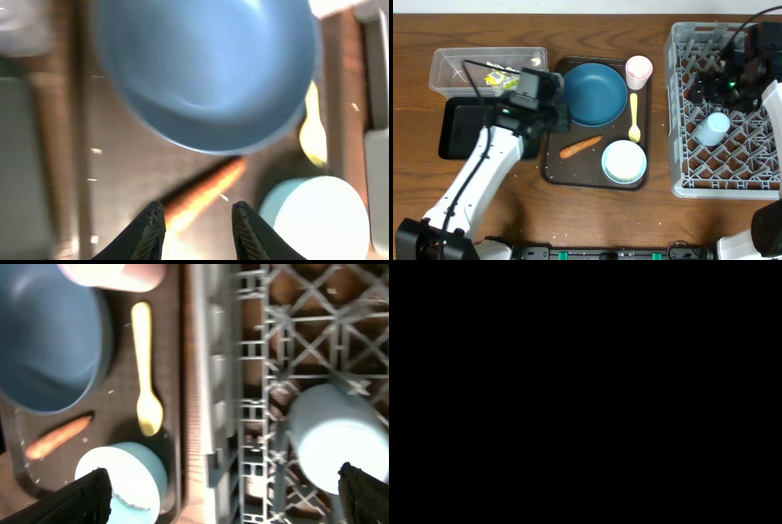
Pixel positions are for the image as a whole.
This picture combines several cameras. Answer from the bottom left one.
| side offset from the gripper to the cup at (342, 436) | right 7.9 centimeters |
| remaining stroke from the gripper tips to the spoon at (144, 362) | 21.4 centimeters |
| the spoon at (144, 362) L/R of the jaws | left |
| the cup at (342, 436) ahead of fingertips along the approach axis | 6.1 centimeters |
